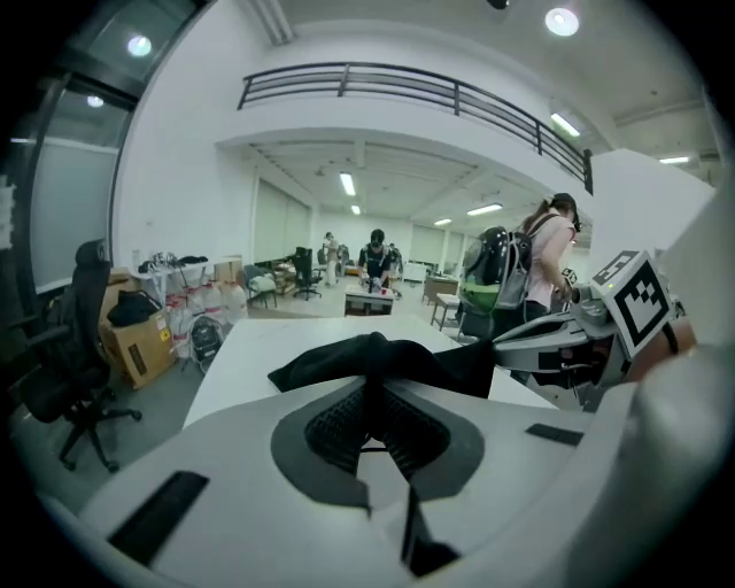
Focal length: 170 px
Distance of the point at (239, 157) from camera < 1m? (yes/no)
No
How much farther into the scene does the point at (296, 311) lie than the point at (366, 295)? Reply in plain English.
That's about 0.92m.
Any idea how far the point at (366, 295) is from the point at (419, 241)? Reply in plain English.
I get 3.90m.
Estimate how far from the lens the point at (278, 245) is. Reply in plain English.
Somewhere near 4.15m.
